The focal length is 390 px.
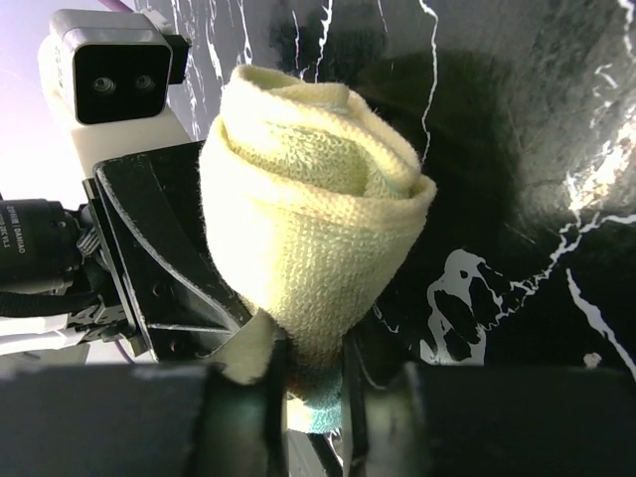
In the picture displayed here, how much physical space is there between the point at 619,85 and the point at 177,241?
149 millimetres

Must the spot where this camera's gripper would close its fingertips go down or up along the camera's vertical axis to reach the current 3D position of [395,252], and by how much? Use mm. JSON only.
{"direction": "up", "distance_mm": 17}

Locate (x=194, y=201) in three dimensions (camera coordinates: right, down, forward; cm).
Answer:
(-5.9, -1.9, 17.8)

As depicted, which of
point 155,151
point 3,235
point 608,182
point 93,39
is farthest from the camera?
point 3,235

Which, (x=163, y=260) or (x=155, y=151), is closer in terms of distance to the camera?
(x=163, y=260)

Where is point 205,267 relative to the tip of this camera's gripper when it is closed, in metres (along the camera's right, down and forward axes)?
(-0.046, -0.009, 0.011)

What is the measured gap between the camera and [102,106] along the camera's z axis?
0.575ft

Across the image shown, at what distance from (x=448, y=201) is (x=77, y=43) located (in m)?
0.153

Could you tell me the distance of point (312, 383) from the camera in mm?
110

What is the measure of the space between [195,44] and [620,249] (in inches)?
11.44

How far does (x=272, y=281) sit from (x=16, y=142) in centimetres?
63.1

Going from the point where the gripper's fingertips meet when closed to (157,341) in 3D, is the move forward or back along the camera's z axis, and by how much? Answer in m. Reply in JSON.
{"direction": "forward", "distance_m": 0.035}

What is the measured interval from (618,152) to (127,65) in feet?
0.589

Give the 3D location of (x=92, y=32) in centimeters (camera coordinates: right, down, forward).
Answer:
(-9.2, -8.5, 15.5)

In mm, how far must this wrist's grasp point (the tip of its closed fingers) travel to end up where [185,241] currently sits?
61

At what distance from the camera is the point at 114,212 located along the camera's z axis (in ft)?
0.547

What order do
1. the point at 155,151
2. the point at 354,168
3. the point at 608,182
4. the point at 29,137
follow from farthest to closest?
the point at 29,137 > the point at 155,151 > the point at 354,168 > the point at 608,182

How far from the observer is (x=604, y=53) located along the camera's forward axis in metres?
0.061

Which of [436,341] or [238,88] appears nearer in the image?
[238,88]

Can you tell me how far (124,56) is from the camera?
6.40 inches

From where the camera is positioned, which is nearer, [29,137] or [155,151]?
[155,151]

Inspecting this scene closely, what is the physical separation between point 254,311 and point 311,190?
48mm

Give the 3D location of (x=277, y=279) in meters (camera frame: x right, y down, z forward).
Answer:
(-0.011, 0.009, 0.095)

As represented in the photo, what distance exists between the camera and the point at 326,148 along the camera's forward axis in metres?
0.085

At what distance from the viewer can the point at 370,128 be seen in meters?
0.088

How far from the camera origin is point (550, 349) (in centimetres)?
8.5

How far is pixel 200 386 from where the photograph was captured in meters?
0.037
